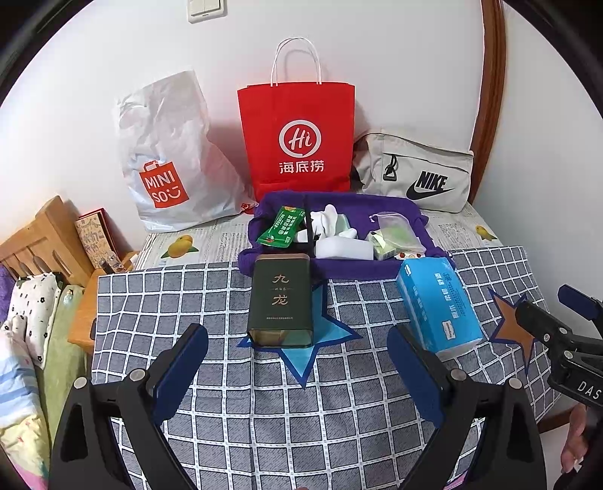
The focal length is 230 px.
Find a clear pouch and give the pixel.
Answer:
(396, 236)

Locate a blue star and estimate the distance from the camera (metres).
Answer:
(309, 351), 0.299 metres

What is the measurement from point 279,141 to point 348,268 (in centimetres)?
28.8

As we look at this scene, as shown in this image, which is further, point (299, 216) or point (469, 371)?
point (299, 216)

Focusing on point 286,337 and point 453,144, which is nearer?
point 286,337

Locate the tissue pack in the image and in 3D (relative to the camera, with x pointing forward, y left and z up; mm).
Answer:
(437, 305), at (272, -192, -60)

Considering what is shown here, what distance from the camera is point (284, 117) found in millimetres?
387

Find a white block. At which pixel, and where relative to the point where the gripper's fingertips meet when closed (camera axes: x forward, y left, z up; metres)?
(341,249), offset (0.206, -0.065, 0.054)

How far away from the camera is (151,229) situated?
18.40 inches

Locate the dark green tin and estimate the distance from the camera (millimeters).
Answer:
[281,300], 285 millimeters

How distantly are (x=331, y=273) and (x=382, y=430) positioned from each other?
247 mm

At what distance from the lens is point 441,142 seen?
0.55m

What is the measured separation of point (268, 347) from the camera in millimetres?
303

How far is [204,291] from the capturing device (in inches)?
14.11

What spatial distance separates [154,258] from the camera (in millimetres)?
423

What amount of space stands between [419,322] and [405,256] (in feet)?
0.48

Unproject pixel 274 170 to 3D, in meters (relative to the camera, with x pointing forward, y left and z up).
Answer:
(0.479, 0.051, 0.199)

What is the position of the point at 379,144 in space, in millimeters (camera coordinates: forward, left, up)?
(462, -189, 272)

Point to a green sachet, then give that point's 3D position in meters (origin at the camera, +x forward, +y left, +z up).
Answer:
(281, 228), at (0.405, 0.029, 0.059)

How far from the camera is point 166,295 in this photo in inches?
13.86

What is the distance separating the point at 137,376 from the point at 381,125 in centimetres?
68.1

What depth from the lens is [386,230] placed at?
1.323 feet

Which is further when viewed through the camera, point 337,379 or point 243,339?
point 243,339
